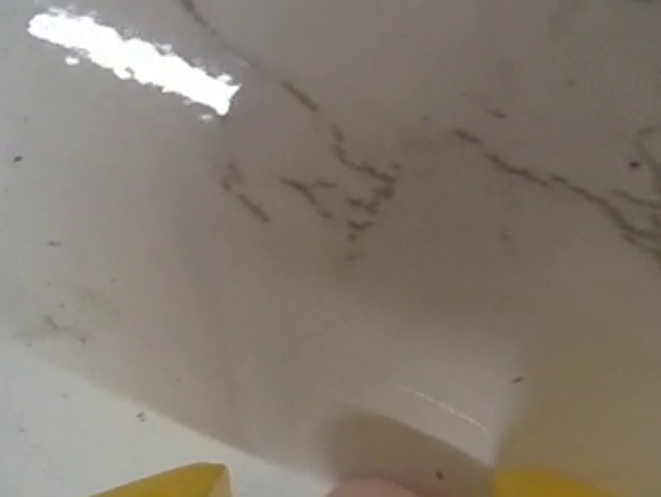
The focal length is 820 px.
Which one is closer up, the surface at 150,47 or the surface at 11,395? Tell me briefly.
The surface at 150,47.
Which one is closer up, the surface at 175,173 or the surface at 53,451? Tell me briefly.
The surface at 175,173.
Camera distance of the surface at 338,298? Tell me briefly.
It's about 8.6 cm away.
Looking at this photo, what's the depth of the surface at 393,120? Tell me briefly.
The surface at 393,120 sits about 7.4 cm away.
